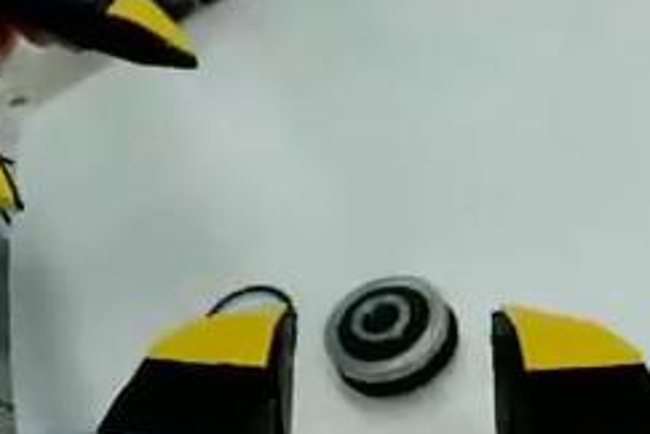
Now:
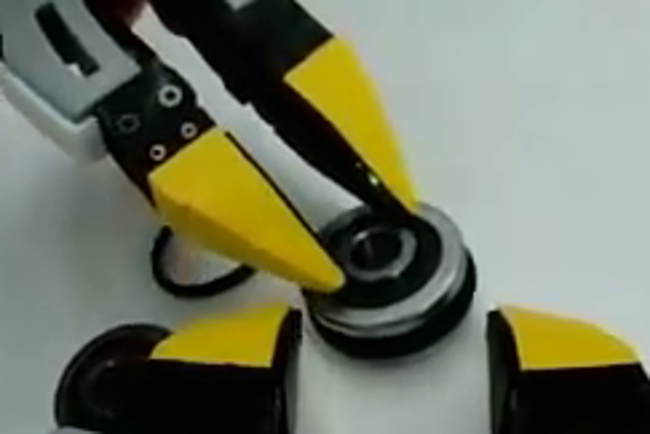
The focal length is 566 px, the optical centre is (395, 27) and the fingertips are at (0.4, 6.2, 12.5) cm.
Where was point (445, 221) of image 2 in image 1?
[432, 283]
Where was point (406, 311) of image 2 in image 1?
[406, 359]
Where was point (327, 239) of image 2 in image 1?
[343, 311]
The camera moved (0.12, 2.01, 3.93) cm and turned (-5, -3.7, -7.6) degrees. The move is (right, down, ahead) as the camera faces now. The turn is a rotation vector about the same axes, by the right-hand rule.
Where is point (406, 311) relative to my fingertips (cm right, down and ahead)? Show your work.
Match in image 1: (406, 359)
Lens distortion: too large to triangulate
Depth by eye: about 11.5 cm
Right of the camera: about 0.2 cm
Down from the camera: about 6.3 cm
Offset = (right, down, depth) - fingertips = (0.2, 6.3, 11.5) - (0.4, 6.2, 12.5) = (-0.2, 0.1, -1.0) cm
Between the fingers? yes
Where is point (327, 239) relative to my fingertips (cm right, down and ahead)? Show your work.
Match in image 1: (343, 311)
Lens distortion: too large to triangulate
Depth by eye: about 13.5 cm
Right of the camera: about -1.7 cm
Down from the camera: about 5.3 cm
Offset = (right, down, depth) - fingertips = (-1.7, 5.3, 13.5) - (0.4, 6.2, 12.5) = (-2.1, -0.9, 1.0) cm
Between the fingers? maybe
